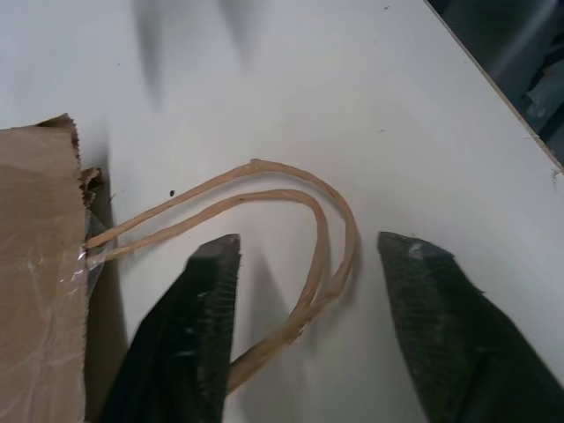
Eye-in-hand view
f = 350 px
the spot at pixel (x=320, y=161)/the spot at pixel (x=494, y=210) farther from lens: spot at pixel (x=320, y=161)
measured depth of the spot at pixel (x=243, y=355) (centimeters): 11.1
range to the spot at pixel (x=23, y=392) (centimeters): 11.2
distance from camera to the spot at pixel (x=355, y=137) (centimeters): 13.0
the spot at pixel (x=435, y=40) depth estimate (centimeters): 13.3
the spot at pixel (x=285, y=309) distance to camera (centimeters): 11.4
